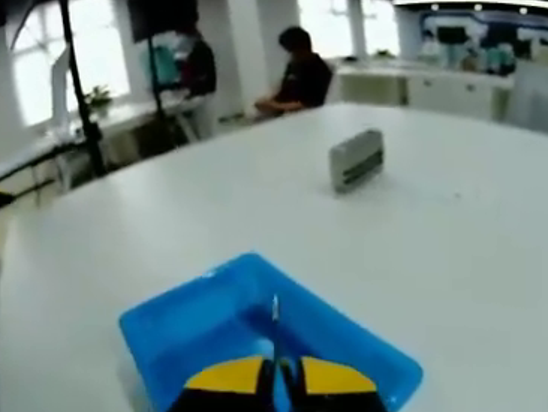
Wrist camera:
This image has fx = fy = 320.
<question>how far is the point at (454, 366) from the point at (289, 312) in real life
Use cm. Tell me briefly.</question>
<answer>Looks like 13 centimetres.</answer>
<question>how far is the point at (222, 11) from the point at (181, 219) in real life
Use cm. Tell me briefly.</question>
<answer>Looks like 479 centimetres.</answer>
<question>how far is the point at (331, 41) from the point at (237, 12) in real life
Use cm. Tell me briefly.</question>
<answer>Looks like 224 centimetres.</answer>
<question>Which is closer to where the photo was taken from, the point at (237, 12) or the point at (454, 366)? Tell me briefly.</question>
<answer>The point at (454, 366) is closer.</answer>
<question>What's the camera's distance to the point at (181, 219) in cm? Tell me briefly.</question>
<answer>It's roughly 45 centimetres from the lens.</answer>
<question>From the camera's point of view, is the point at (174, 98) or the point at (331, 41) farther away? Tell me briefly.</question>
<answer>The farther one is the point at (331, 41).</answer>
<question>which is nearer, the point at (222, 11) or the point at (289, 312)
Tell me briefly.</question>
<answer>Should be the point at (289, 312).</answer>
